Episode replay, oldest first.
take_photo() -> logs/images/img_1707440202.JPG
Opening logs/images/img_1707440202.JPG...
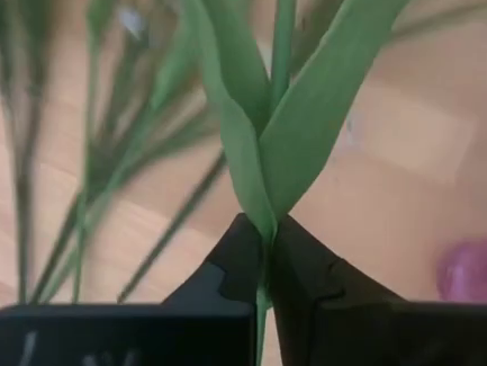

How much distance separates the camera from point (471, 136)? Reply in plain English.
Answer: Point (471, 136) sits 26 cm from the camera.
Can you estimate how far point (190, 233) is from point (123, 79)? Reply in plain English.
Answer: The vector from point (123, 79) to point (190, 233) has a length of 12 cm.
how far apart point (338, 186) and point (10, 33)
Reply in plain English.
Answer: The distance from point (338, 186) to point (10, 33) is 27 cm.
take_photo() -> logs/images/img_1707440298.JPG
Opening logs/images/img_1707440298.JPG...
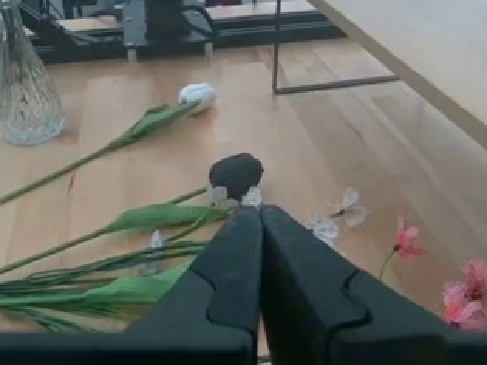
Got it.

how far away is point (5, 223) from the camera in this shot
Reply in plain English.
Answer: From the viewpoint of this photo, point (5, 223) is 41 cm away.
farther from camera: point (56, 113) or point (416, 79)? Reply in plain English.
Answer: Looking at point (56, 113) and point (416, 79), the one further back is point (56, 113).
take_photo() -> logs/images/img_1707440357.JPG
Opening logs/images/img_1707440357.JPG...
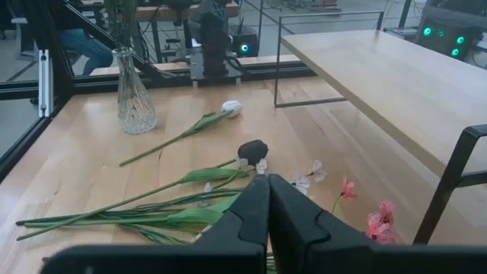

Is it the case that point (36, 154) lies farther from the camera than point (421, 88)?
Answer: yes
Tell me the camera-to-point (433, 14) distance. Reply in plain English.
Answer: From where the picture was taken, point (433, 14) is about 311 cm away.
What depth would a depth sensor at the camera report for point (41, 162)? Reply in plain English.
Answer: The camera sees point (41, 162) at a depth of 45 cm.
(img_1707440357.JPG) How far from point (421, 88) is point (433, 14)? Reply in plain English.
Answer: A string stretched from point (433, 14) to point (421, 88) would measure 362 cm.
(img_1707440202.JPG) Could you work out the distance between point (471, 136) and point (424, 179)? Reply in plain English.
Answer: Going straight from point (471, 136) to point (424, 179) covers 4 cm.
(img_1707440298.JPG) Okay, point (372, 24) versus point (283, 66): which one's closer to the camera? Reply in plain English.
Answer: Of the two, point (372, 24) and point (283, 66), the one nearest the camera is point (372, 24).
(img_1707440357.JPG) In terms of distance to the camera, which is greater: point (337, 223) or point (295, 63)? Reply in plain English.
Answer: When point (337, 223) and point (295, 63) are compared by camera distance, the farther is point (295, 63).
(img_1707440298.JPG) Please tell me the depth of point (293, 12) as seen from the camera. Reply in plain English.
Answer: From where the picture was taken, point (293, 12) is about 76 cm away.
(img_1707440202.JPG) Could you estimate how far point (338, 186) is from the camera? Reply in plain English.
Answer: Point (338, 186) lies at roughly 26 cm from the camera.
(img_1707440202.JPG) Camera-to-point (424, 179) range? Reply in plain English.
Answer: From the lens, point (424, 179) is about 26 cm away.
